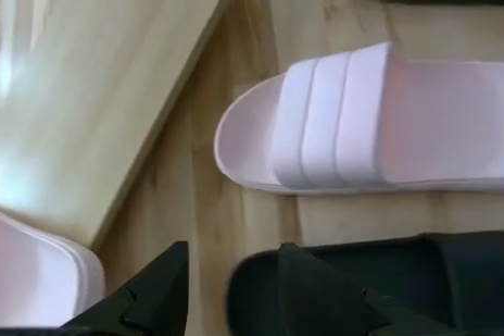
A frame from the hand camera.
<question>How far do I need to slide sideways to line up with the strap @ column 369, row 60? (Unit: millimeters) No need to be exact. Number only. Count left as positive.</question>
<answer>-94</answer>
<question>If the end effector should aim straight at the black slide @ column 470, row 278, what in-plane move is needed? (Unit: millimeters) No need to be exact. Number only. Count left and up as positive.</question>
<answer>(-141, -56)</answer>
<question>How much reach is still needed along the approach axis to get level with the pink slide @ column 374, row 121? (Unit: millimeters) No need to be exact. Number only.</question>
<answer>113</answer>
<question>Advance the TCP 59mm along its approach direction: would it remain short of the strap @ column 369, row 60?</question>
<answer>yes</answer>
<question>Would you need to slide right to line up with the pink slide @ column 374, row 121?</question>
<answer>yes</answer>
